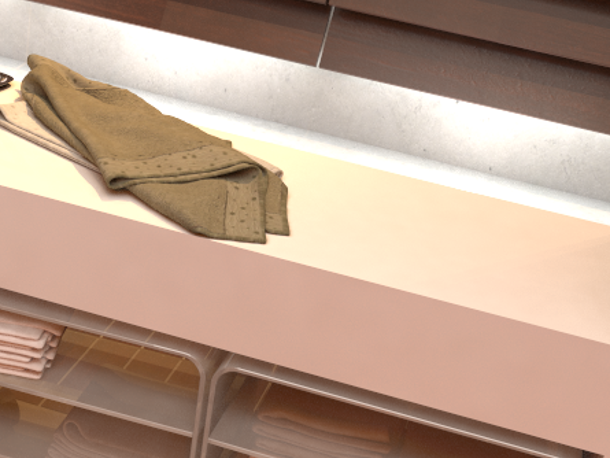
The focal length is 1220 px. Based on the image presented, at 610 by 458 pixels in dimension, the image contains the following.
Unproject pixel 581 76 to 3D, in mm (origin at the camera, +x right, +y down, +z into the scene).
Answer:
(771, -426, 3359)

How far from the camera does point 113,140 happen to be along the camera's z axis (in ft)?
5.55

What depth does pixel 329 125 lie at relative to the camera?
3.74 m

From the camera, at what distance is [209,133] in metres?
1.84

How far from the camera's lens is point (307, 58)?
349cm

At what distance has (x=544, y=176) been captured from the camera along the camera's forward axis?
3617 millimetres

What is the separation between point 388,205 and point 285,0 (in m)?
1.93

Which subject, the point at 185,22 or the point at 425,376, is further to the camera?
the point at 185,22

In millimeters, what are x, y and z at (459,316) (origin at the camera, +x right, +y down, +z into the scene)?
(187, 105, 1473)

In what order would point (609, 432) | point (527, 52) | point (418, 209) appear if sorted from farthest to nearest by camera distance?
point (527, 52) → point (418, 209) → point (609, 432)

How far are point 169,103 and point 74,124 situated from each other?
2.12 metres

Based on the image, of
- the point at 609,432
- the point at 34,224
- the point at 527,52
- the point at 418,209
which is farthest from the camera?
the point at 527,52

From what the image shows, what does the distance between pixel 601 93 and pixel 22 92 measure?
6.50 ft

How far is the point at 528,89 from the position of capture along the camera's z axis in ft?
11.1

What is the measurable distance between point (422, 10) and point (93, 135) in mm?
1853

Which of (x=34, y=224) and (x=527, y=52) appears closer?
(x=34, y=224)

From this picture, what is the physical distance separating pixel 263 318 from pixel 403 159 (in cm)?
216

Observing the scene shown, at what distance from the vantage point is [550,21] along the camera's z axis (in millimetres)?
3293

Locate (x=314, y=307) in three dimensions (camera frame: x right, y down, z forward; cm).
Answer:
(1, 10, 152)

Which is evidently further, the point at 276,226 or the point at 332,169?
the point at 332,169

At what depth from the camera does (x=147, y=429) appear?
185 centimetres

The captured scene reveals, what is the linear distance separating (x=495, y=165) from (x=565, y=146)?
217 millimetres

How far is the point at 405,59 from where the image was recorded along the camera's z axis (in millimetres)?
3443
